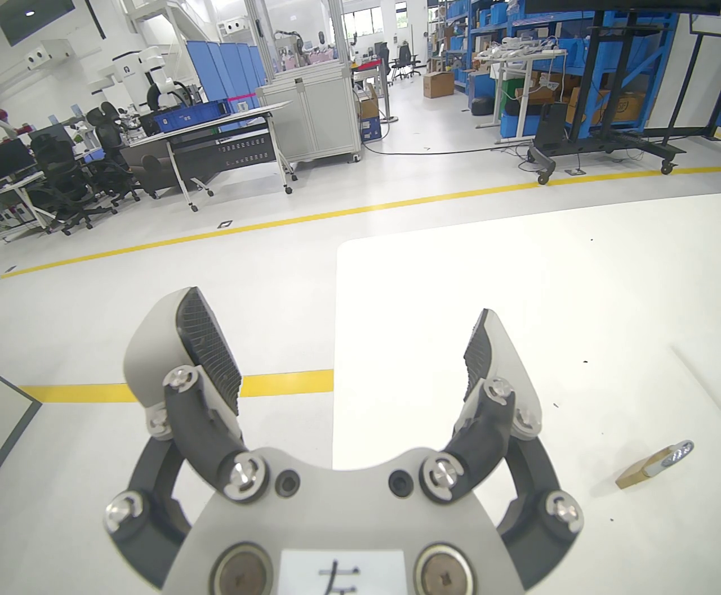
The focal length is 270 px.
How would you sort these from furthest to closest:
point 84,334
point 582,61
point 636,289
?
point 582,61 → point 84,334 → point 636,289

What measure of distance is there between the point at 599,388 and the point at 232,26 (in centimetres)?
660.7

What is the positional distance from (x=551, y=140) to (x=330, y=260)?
6.445 feet

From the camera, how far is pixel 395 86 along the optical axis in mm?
5961

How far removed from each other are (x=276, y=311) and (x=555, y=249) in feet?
4.624

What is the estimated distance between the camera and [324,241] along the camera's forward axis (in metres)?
2.035

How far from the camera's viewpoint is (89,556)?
0.874 metres

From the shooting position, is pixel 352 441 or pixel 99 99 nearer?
pixel 352 441

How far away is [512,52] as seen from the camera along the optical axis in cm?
221.8

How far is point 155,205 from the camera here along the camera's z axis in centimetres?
346.2

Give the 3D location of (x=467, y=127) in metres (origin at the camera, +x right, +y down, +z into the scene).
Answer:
(1.499, -2.194, 3.367)

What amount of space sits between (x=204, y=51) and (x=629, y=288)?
234.92 inches

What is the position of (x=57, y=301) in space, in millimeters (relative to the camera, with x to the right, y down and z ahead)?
(-2597, 26, 2217)

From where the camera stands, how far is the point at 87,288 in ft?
7.444

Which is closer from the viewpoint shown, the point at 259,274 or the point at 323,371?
the point at 323,371

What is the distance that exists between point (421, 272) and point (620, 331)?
0.255 m

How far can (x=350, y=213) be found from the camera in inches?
90.28

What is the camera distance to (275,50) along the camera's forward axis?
2.691 m

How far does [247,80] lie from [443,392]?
231.22 inches

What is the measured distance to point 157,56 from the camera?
310.4cm

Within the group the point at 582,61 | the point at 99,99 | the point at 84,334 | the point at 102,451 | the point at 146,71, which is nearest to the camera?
the point at 102,451

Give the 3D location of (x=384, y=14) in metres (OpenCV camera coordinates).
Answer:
(0.714, -5.956, 5.274)
